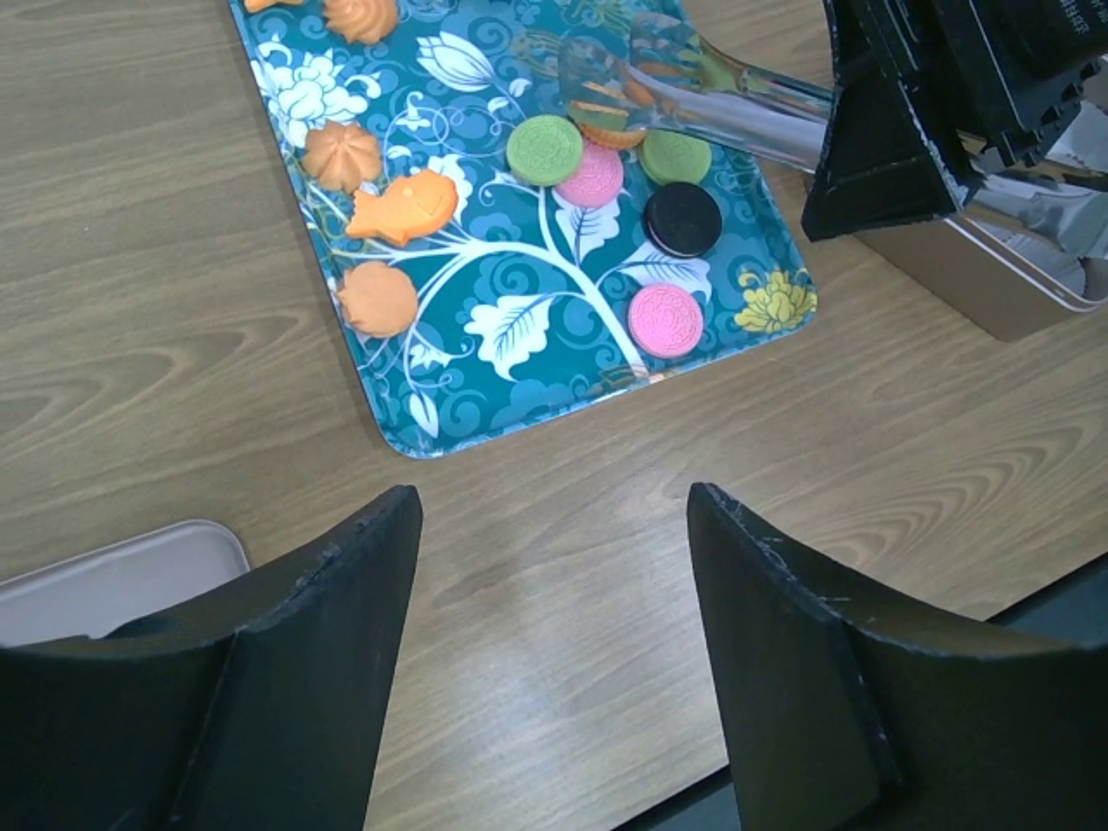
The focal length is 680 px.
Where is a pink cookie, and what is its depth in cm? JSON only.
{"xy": [594, 186], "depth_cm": 39.4}
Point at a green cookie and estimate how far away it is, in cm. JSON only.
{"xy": [544, 146], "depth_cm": 38.5}
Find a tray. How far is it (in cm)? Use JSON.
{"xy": [528, 281], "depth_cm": 37.7}
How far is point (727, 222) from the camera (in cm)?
41.4
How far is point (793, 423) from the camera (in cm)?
39.6
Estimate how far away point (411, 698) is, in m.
0.319
